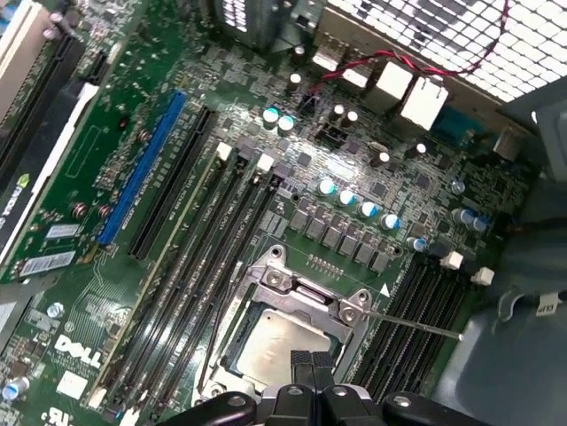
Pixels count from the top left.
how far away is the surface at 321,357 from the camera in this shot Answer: The camera is 15.2 cm from the surface at 321,357.
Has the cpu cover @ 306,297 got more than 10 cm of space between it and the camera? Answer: yes
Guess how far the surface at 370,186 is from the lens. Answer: I'd estimate 20.1 cm.
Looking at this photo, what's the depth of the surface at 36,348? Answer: Approximately 18.8 cm.
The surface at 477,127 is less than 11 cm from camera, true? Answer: no
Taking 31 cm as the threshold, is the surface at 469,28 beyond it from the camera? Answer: no
